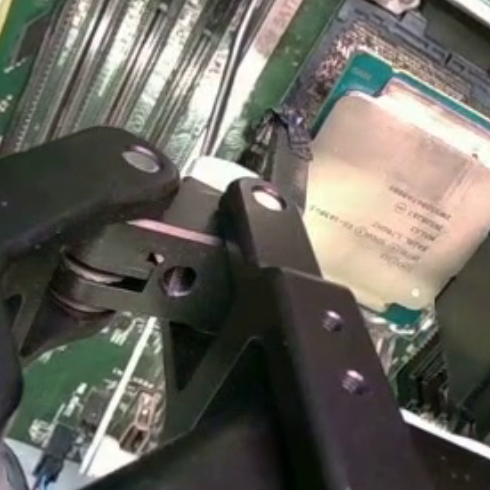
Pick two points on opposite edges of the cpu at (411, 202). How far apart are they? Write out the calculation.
Real size ≈ 4.3 cm
Endpoints: (309, 142), (478, 242)
Apparent size = √((478 − 309)² + (242 − 142)²) = 196 px
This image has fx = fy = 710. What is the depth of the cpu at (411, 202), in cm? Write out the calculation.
Distance from the camera = focal length × real size / apparent size = 710 × 4.3 / 196 = 15.6 cm
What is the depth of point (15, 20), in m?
0.126
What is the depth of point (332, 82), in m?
0.157
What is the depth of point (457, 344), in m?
0.149
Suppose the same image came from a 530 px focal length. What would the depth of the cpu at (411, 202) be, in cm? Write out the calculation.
Distance from the camera = focal length × real size / apparent size = 530 × 4.3 / 196 = 11.6 cm
